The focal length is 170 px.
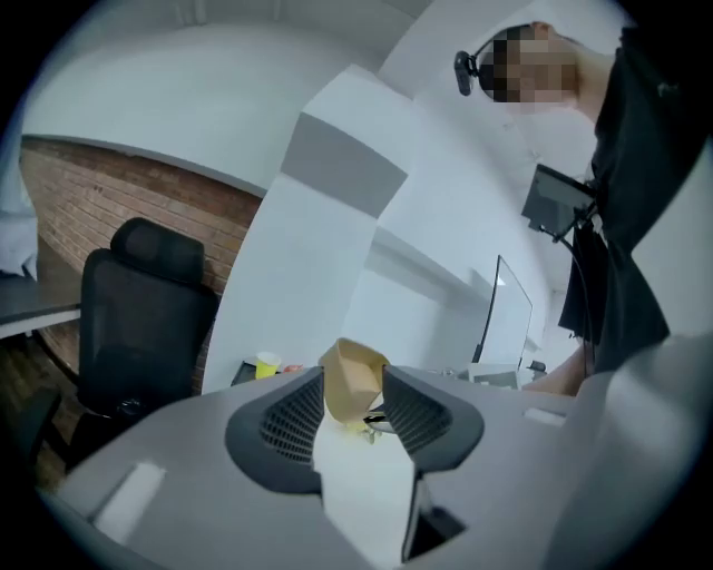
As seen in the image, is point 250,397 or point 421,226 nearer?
point 250,397

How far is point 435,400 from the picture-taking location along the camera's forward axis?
0.062 metres

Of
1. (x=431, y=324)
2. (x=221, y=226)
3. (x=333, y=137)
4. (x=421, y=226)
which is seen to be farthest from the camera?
(x=431, y=324)

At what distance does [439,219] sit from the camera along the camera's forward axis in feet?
2.776

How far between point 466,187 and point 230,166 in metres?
1.412

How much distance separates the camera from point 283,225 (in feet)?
1.652

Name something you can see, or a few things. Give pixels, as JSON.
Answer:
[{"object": "table", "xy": [362, 491]}, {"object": "container", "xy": [354, 377]}]

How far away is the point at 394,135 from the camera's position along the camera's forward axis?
495mm

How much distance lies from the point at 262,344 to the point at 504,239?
1.987 m

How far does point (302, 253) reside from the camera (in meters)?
0.530

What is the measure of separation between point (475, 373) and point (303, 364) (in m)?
0.521

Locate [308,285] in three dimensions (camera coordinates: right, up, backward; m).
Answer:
(-0.156, -0.004, -0.539)

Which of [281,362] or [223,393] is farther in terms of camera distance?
[281,362]

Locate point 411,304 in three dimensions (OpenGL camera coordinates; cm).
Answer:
(32.6, -11.8, -94.5)

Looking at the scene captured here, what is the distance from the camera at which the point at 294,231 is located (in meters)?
0.518

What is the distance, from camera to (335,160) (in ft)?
1.562

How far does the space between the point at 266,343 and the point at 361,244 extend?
0.474 m

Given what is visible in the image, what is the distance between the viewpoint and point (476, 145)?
1154mm
